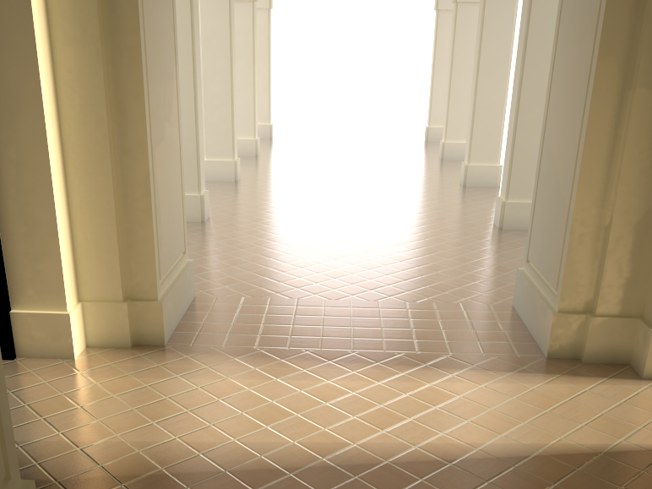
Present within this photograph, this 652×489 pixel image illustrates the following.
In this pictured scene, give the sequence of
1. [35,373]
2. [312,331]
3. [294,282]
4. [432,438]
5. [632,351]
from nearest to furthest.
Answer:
[432,438], [35,373], [632,351], [312,331], [294,282]

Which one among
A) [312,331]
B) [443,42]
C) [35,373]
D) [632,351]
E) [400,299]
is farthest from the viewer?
[443,42]

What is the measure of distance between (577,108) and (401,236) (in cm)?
484

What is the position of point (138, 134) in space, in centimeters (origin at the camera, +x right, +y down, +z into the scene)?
(-158, -91, 637)

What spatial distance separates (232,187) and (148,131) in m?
8.56

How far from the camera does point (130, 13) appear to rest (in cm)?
615

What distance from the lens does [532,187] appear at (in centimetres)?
1163

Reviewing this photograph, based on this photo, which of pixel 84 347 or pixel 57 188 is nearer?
pixel 57 188

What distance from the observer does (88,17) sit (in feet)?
19.9

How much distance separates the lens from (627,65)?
6.16 m

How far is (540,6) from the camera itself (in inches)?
435

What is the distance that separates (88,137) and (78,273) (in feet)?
3.92

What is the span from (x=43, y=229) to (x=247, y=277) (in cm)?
317

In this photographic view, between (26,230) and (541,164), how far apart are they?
487cm

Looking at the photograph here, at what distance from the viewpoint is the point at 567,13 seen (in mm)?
7086

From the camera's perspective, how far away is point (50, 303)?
6333mm

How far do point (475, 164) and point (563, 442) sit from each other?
10.7m

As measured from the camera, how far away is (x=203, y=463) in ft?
15.6

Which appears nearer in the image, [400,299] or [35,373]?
[35,373]

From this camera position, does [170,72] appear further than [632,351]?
Yes

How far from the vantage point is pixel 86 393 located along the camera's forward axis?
5.73 meters

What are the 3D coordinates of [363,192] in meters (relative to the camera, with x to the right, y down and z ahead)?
(0.72, -0.98, 14.66)

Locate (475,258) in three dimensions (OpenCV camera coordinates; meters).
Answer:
(1.99, 0.20, 10.01)
